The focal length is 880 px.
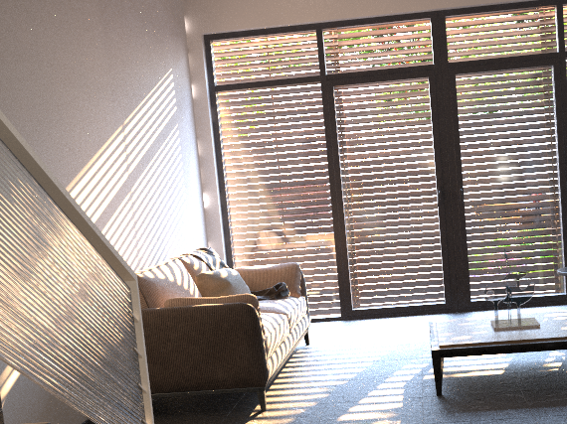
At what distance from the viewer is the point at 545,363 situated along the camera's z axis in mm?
5904

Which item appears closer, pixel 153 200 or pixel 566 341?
pixel 566 341

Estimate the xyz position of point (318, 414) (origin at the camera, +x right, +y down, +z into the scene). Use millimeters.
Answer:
(209, 1208, 5169)

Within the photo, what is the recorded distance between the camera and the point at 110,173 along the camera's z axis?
20.6ft

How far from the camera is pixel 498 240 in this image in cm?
856

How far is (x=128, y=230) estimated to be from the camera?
257 inches

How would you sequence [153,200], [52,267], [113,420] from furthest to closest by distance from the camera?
[153,200] → [113,420] → [52,267]

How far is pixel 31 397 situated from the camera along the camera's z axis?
470 cm

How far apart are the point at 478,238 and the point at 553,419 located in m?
4.14

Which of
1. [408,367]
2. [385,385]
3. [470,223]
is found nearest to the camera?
[385,385]

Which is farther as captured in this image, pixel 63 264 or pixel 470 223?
pixel 470 223

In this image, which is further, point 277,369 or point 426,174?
point 426,174

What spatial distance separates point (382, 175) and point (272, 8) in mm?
1907

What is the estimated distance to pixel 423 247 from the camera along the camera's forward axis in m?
8.67

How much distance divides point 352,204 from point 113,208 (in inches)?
123

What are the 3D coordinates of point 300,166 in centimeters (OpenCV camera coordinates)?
(18, -45, 883)

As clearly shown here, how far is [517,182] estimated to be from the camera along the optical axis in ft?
27.9

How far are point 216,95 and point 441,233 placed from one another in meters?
2.60

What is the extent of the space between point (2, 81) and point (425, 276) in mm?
5003

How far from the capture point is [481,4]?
8357 mm

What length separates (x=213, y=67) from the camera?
8871mm

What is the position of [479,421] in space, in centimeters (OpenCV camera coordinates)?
(107, 114, 467)

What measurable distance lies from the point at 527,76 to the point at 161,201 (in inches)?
146
